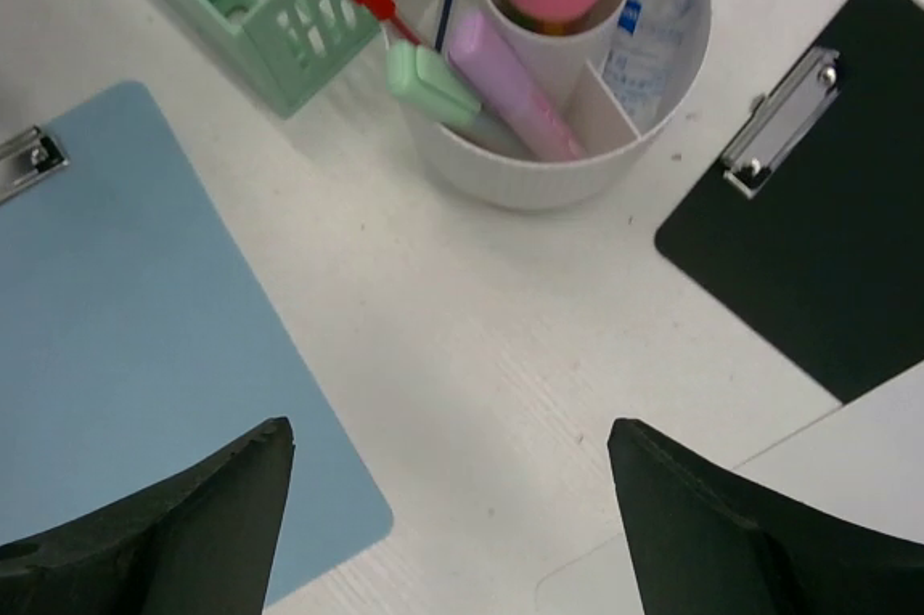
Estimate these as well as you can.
Suppose the metal clip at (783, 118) was the goal and the gripper had been traveling to the left as the camera sees it. Has it overshot or stopped short? Answer in JSON. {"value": "overshot"}
Could the gripper sweep through the whole right half of the photo and hit the metal clip? Answer in JSON. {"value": "yes"}
